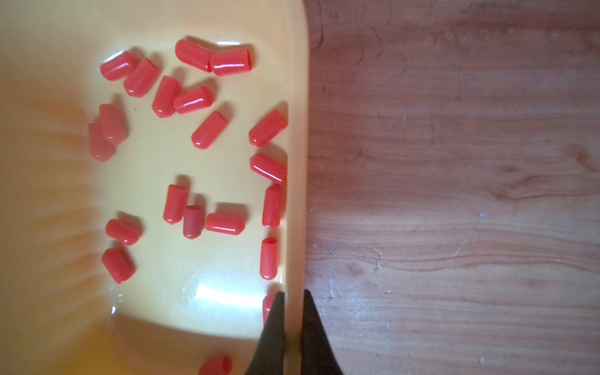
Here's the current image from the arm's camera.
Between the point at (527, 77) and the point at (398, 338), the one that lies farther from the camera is the point at (398, 338).
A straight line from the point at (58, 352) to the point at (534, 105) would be 31.7 centimetres long.
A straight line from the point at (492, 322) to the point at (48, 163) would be 29.4 centimetres long.
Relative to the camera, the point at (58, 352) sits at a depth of 13.0 centimetres.
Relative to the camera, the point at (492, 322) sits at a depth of 13.7 centimetres.
